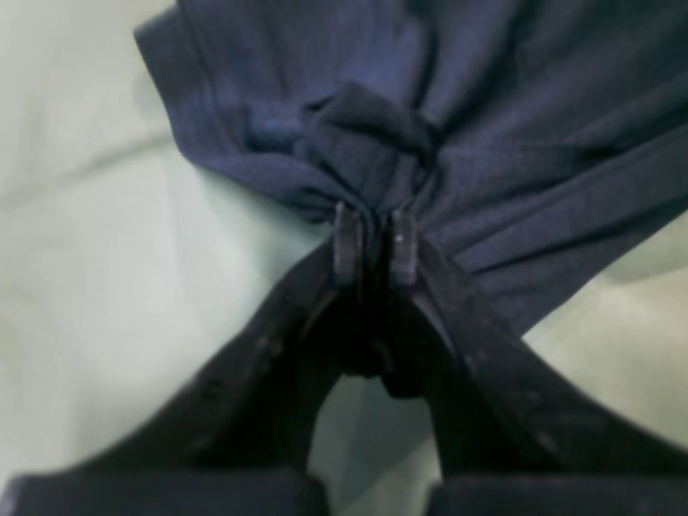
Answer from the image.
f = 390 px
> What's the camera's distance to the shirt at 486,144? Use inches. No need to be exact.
About 6 inches.
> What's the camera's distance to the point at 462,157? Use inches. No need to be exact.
About 5 inches.
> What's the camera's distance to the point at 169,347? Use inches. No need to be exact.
About 6 inches.
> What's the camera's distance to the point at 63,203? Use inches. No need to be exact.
About 7 inches.
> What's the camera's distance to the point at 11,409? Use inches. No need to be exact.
About 6 inches.
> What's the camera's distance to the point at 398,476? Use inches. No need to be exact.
About 6 inches.
